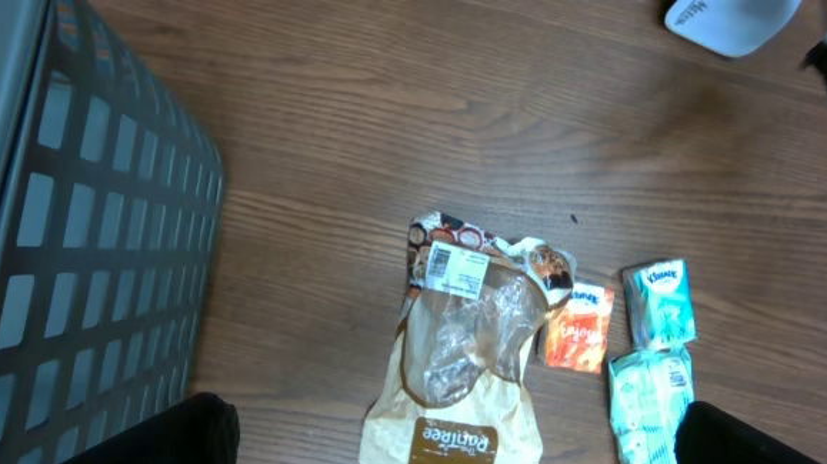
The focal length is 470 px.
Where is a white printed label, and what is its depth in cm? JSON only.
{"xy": [456, 269], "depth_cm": 37.7}
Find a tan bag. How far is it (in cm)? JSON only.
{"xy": [449, 429], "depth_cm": 37.5}
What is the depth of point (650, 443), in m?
0.402
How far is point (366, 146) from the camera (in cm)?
40.6
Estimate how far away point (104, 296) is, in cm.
22.7
